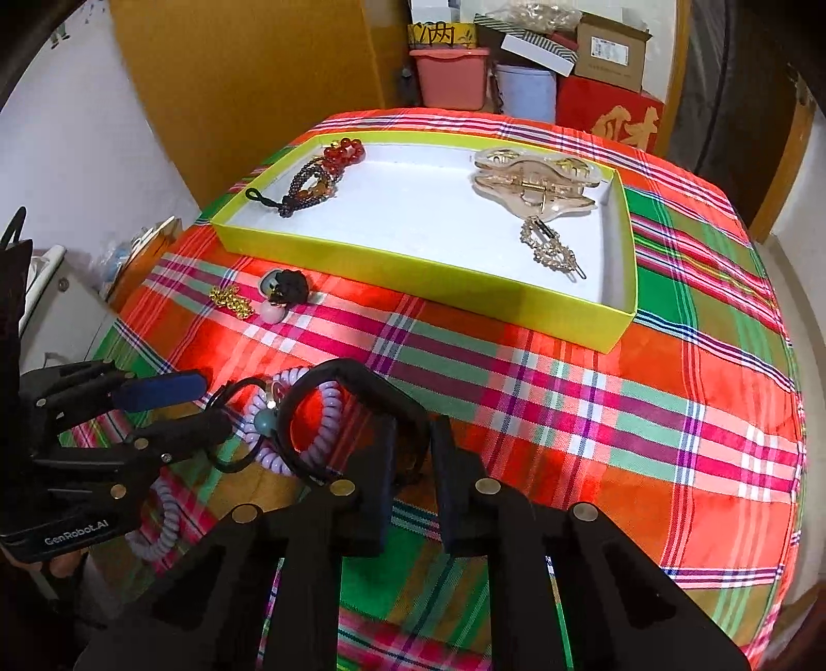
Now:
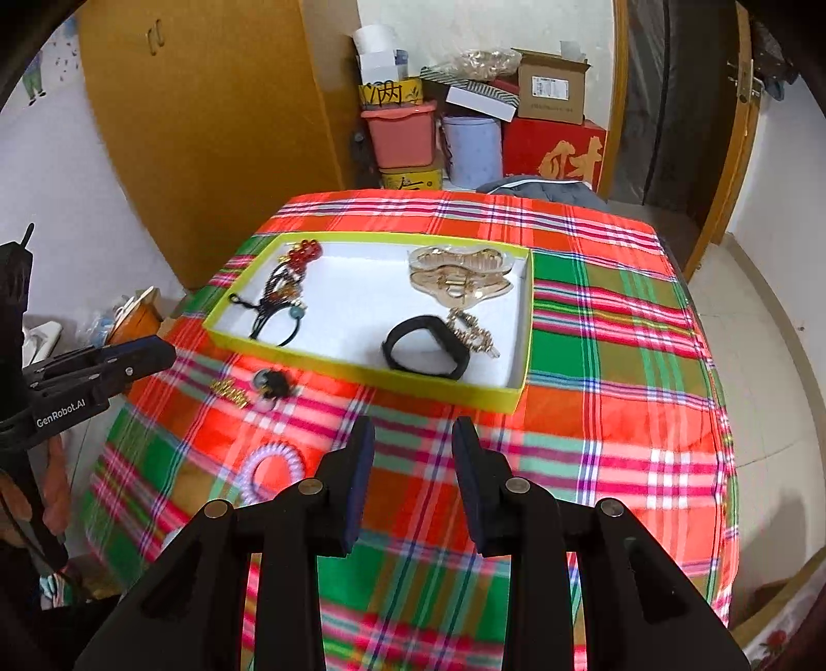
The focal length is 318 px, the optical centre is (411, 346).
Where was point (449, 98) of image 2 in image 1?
[505, 46]
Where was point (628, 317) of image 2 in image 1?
[715, 270]
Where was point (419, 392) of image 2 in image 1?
[490, 306]
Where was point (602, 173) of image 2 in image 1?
[656, 145]
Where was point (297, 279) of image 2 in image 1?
[332, 179]
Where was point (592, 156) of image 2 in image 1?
[648, 126]
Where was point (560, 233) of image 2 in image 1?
[636, 173]
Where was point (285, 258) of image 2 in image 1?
[319, 158]
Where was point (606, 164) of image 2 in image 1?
[661, 137]
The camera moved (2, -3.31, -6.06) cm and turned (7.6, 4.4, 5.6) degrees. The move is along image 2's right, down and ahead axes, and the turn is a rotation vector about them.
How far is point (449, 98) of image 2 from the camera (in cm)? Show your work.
In image 1: (505, 46)
Lens distortion: too large to triangulate
Depth ≈ 72.8 cm
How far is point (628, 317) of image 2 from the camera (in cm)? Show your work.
In image 1: (715, 270)
Lens distortion: too large to triangulate
Depth ≈ 24.4 cm
